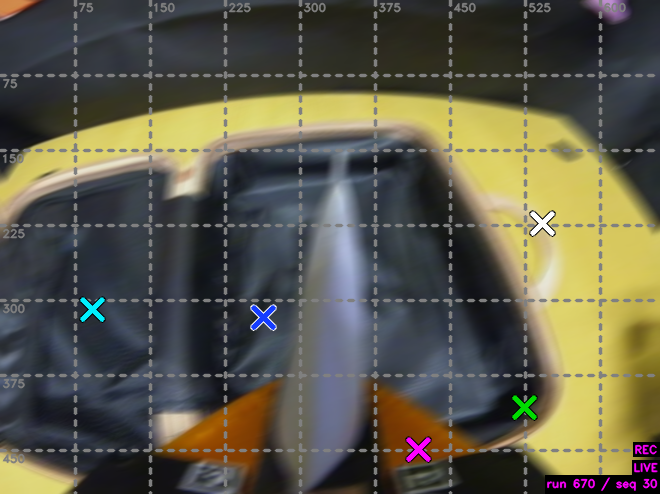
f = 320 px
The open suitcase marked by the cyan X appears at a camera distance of 18.0 centimeters.
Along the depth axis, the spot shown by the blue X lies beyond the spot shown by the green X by 6.9 centimeters.
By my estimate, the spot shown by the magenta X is 7.5 centimeters from the camera.
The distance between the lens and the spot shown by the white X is 32.4 centimeters.
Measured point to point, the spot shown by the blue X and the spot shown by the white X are 34.1 centimeters apart.
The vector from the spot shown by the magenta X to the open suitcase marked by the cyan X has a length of 22.9 centimeters.
